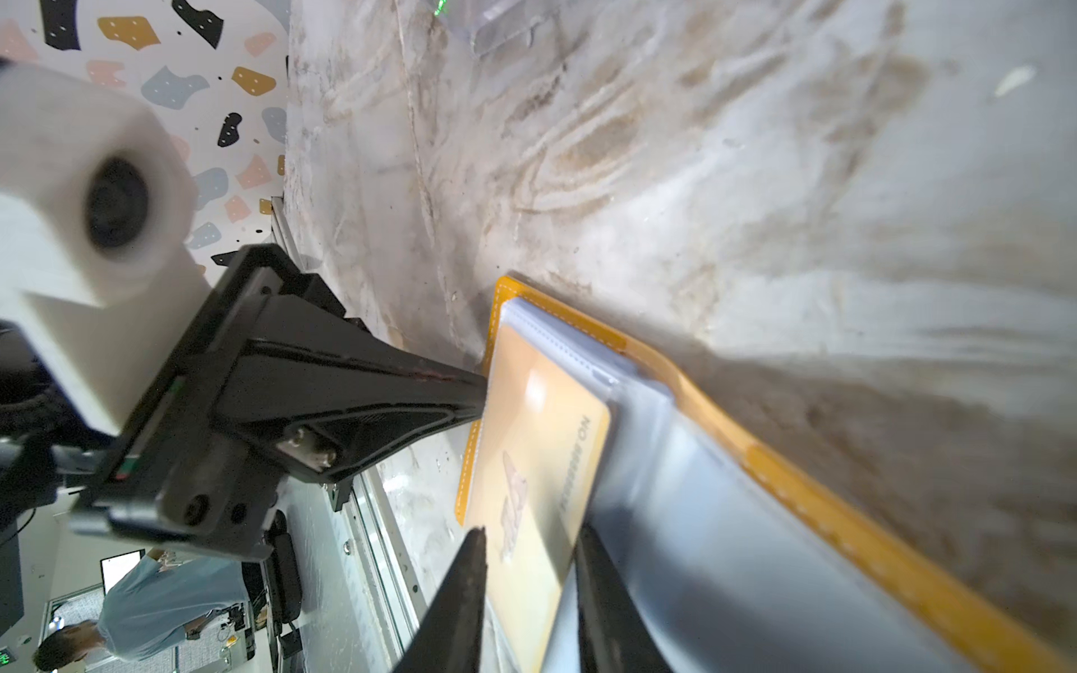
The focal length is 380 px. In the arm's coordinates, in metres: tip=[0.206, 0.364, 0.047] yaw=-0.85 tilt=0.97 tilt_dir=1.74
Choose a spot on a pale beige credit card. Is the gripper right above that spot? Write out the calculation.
Pale beige credit card: pixel (544, 419)
Where the gripper would land: (546, 538)
Error right in the image ≈ -0.003 m
Error up in the image ≈ 0.029 m
Image right, in the arm's axes = (cos(yaw), sin(yaw)) = (cos(-0.85), sin(-0.85)) = (0.660, -0.751)
Image up, in the arm's axes = (-sin(yaw), cos(yaw)) = (0.751, 0.660)
Move = error right · image right + error up · image up = -0.003 · (0.660, -0.751) + 0.029 · (0.751, 0.660) = (0.020, 0.021) m
New position = tip + move = (0.206, 0.364) + (0.020, 0.021) = (0.226, 0.385) m
Distance to move = √(0.020² + 0.021²) = 0.029 m
Lined up (within 0.02 m)? 0.029 ≥ 0.02, so no
